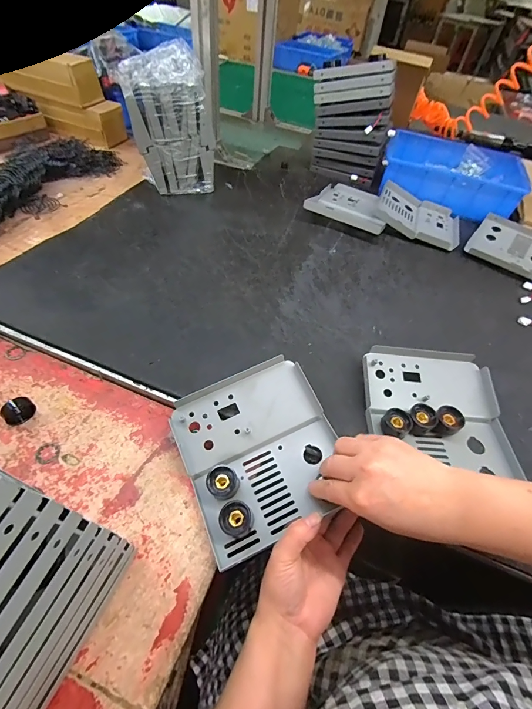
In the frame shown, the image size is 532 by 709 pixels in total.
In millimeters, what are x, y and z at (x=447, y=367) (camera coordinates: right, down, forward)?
(231, 16, 433)

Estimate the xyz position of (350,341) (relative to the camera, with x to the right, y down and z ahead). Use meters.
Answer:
(0.119, -0.018, 0.477)

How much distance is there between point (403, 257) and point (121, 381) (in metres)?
0.520

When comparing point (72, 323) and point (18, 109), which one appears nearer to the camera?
point (72, 323)

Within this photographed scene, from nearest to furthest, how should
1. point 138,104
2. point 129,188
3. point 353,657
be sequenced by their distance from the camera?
point 353,657 → point 138,104 → point 129,188

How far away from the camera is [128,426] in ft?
1.285

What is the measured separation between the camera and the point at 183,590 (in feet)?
0.990

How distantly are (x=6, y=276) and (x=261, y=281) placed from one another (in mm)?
379

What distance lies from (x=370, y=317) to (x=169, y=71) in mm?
546

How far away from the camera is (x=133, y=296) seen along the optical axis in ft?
1.680

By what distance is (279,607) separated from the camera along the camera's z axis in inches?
11.35

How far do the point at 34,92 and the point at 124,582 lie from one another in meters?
1.111

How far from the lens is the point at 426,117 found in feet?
3.519

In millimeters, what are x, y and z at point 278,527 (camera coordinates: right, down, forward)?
(12, 167, 328)

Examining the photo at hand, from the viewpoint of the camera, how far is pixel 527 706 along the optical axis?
214 mm

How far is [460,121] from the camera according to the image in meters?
1.069

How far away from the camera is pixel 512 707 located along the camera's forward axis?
21.3 cm

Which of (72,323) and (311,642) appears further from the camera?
(72,323)

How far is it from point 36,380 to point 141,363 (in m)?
0.128

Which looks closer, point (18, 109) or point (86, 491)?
point (86, 491)

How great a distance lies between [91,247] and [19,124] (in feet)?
1.658

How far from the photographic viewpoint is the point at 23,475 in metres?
0.345

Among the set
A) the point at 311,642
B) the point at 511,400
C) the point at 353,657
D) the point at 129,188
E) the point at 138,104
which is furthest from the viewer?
the point at 129,188
